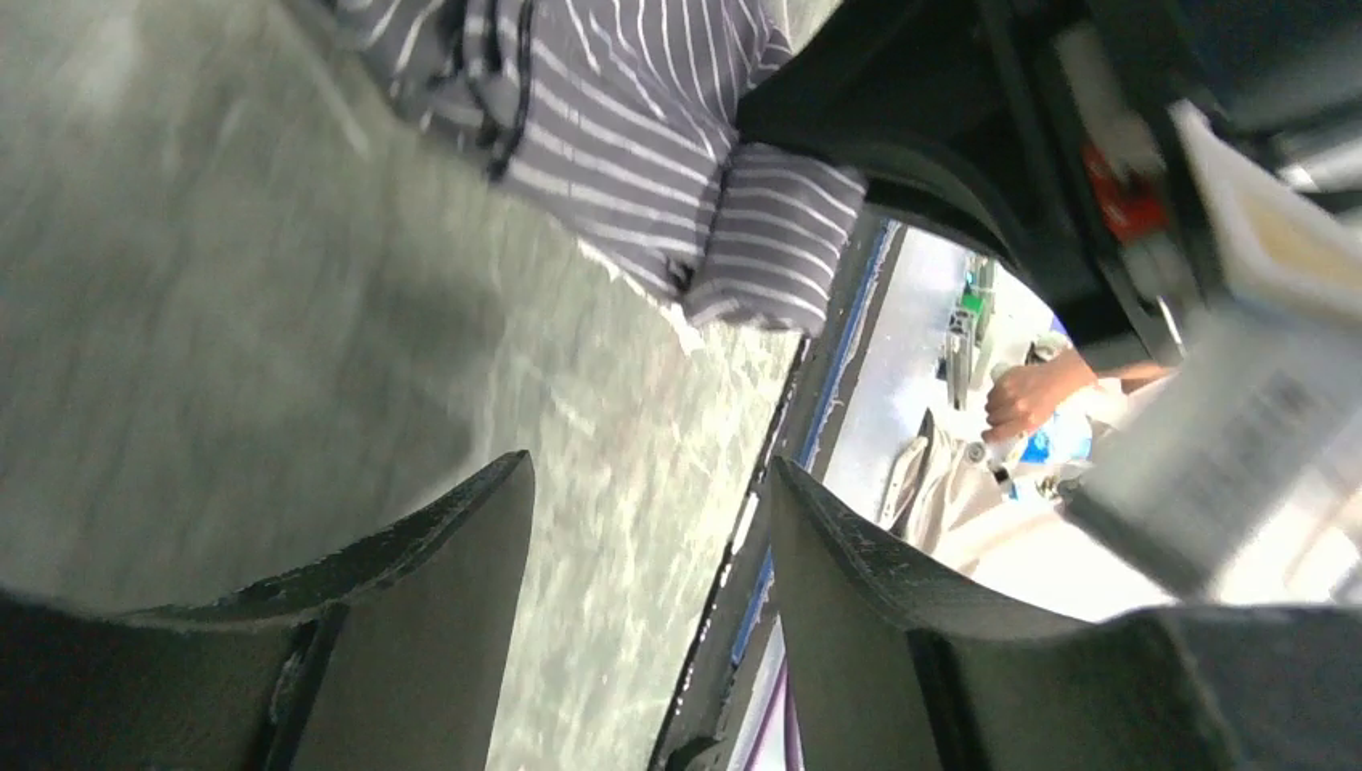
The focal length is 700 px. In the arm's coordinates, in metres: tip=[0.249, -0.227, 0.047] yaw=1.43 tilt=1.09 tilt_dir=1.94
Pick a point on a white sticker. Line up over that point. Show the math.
White sticker: at (1229, 442)
Spot straight below the gripper: (518, 425)
Offset right in the image ≈ 0.003 m
Offset up in the image ≈ 0.034 m, ignoring height (the point only appears below the landing spot because of the viewpoint)
Image right, in the arm's axes = (cos(yaw), sin(yaw)) = (cos(1.43), sin(1.43)) = (0.140, 0.990)
Image up, in the arm's axes = (-sin(yaw), cos(yaw)) = (-0.990, 0.140)
Move = offset right × image right + offset up × image up = 0.003 × (0.140, 0.990) + 0.034 × (-0.990, 0.140) = (-0.033, 0.008) m
Goal = tip + move = (0.249, -0.227) + (-0.033, 0.008) = (0.216, -0.219) m
Length of the move = √((-0.033)² + 0.008²) = 0.034 m
Already lined up (within 0.02 m)? 0.034 ≥ 0.02, so no
